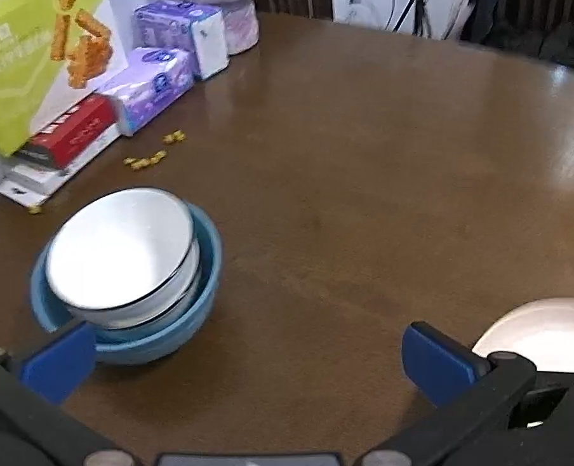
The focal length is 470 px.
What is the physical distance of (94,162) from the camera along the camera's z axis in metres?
0.549

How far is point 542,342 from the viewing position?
0.333 metres

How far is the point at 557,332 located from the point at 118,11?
699mm

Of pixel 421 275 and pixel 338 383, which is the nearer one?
pixel 338 383

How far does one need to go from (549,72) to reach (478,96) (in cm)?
19.6

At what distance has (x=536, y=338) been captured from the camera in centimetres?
33.3

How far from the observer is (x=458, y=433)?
64 millimetres

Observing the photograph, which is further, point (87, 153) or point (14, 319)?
point (87, 153)

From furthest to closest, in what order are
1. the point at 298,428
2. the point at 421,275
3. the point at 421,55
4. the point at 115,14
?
the point at 421,55, the point at 115,14, the point at 421,275, the point at 298,428

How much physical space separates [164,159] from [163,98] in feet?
0.360

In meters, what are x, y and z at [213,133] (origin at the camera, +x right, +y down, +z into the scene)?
(-0.091, -0.124, 0.578)

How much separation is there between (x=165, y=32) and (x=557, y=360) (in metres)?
0.641

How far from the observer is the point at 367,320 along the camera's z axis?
1.283ft

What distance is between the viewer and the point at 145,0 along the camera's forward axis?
0.674 metres

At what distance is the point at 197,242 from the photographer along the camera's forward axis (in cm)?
34.9

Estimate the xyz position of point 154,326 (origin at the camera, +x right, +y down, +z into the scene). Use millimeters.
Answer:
(-94, 67, 324)

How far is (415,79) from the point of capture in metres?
0.656

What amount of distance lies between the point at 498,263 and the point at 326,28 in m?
0.547

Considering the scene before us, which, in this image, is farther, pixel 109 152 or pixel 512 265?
pixel 109 152

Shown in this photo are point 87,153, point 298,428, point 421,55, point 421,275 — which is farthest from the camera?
point 421,55

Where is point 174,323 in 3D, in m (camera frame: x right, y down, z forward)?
(-0.076, 0.062, 0.313)

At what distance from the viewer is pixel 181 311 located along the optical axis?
338 millimetres

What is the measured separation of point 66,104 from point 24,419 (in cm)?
54.3
